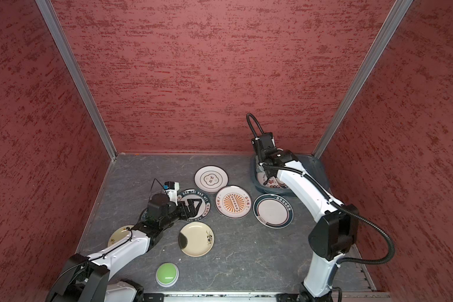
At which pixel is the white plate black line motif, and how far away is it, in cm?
(211, 178), 112.7 cm
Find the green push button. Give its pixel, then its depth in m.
(167, 274), 0.801 m
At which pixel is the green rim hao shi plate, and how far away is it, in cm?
(204, 210), 99.8 cm
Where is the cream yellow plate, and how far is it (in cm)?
(201, 238), 91.7 cm
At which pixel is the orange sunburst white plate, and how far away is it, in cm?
(231, 200), 103.6 cm
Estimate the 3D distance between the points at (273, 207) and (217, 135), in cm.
48.2
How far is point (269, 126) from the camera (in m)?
1.128
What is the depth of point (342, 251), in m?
0.549
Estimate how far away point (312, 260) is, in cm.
60.5
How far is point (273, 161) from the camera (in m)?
0.635
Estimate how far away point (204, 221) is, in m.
0.967
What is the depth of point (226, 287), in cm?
79.7
